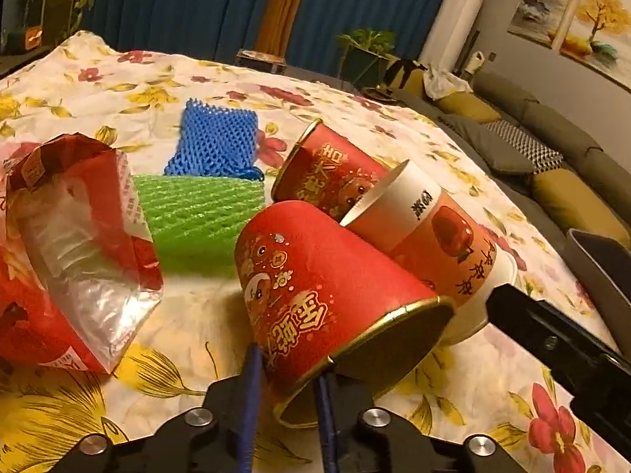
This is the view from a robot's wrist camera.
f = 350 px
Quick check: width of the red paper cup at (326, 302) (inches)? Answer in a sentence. Width-wise, the red paper cup at (326, 302) comes in at 3.3 inches.
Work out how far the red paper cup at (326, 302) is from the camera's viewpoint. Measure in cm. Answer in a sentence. The red paper cup at (326, 302) is at a depth of 11.0 centimeters.
